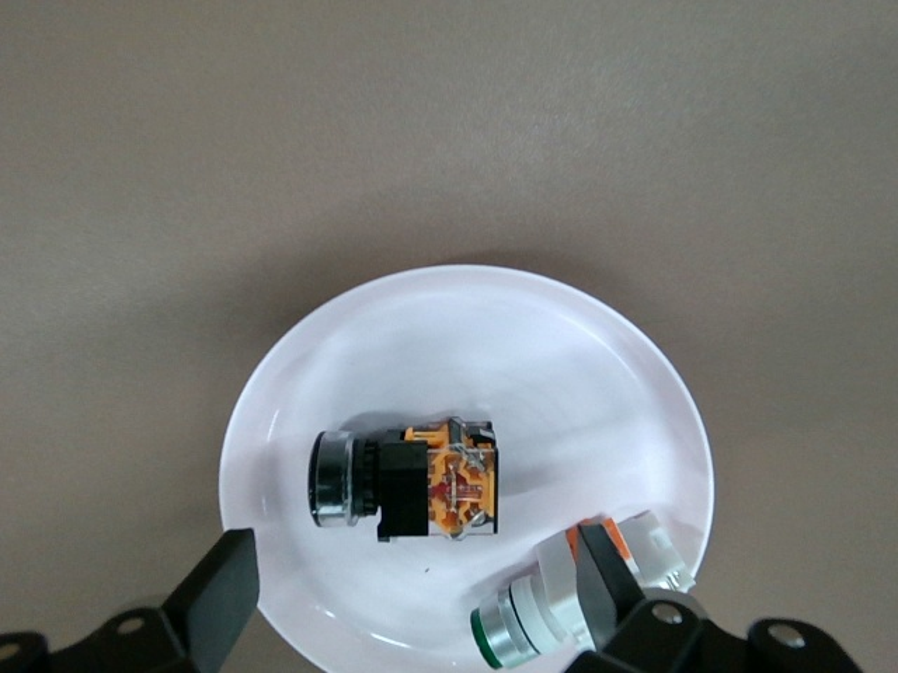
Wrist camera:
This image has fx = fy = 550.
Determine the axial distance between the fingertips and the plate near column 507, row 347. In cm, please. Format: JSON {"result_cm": 5.3}
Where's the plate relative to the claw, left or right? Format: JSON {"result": "right"}
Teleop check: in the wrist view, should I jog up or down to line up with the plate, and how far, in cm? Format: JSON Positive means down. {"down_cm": -5.1}
